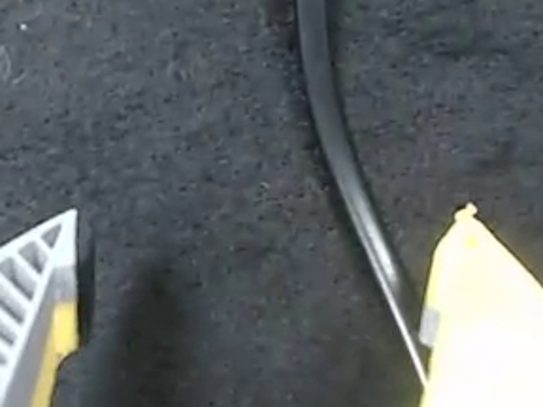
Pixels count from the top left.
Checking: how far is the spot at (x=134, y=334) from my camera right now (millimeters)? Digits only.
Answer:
135
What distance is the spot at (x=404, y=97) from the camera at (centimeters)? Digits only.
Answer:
13.8
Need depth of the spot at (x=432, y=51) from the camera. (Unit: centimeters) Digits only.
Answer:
13.8
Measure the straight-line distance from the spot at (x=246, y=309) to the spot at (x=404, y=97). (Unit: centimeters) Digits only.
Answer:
4.1
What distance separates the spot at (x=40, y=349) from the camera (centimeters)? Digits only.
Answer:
10.5
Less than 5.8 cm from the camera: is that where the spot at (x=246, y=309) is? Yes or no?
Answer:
no
